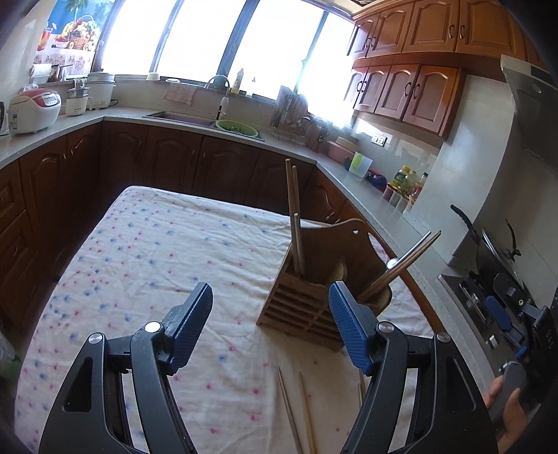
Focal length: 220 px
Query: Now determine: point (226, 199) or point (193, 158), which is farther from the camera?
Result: point (226, 199)
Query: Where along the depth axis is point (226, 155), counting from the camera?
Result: 118.6 cm
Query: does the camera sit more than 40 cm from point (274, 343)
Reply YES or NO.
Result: NO
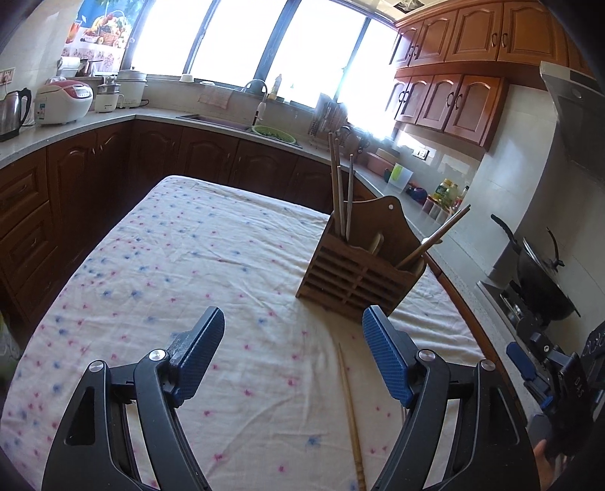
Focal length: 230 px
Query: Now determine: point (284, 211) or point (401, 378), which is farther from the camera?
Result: point (284, 211)
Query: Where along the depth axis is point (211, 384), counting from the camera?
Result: 19.0 cm
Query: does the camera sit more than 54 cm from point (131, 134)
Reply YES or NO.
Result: YES
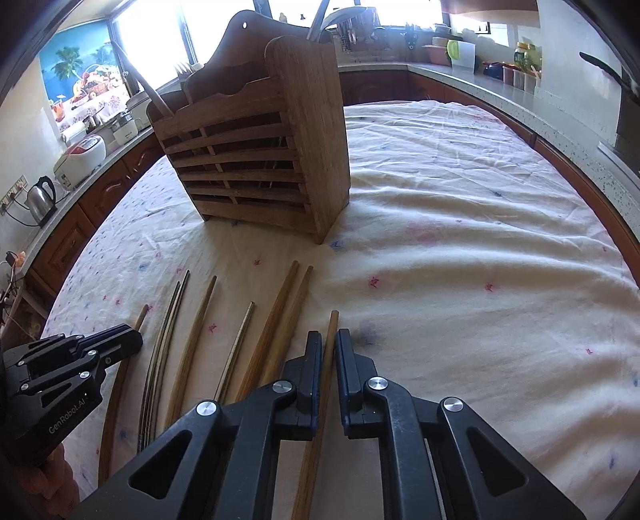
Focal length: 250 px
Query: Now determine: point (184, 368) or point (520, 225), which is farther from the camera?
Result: point (520, 225)
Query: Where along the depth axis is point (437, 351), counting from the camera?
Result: 11.1 cm
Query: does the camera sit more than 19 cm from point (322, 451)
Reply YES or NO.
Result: NO
